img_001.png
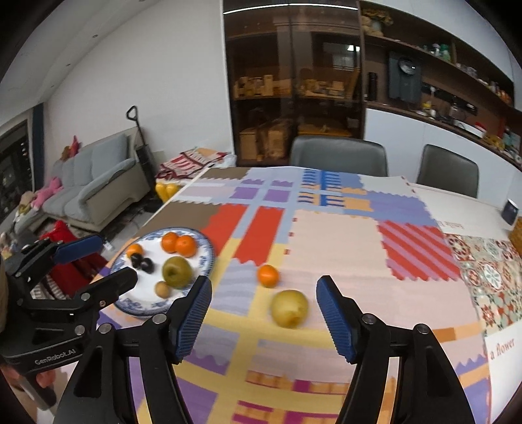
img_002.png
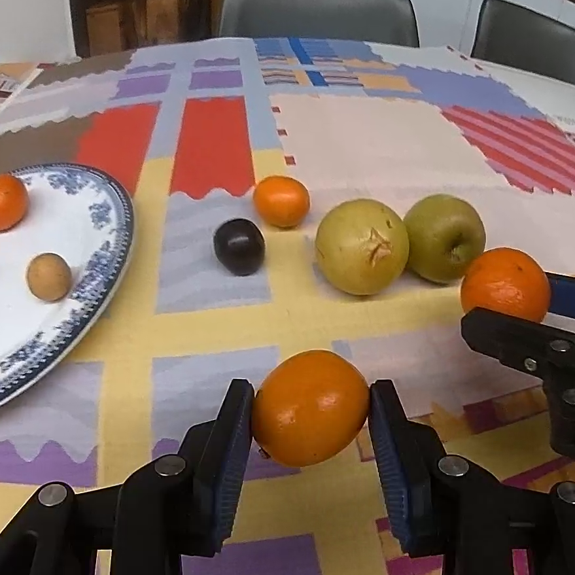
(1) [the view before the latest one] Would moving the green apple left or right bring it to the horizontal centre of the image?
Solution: right
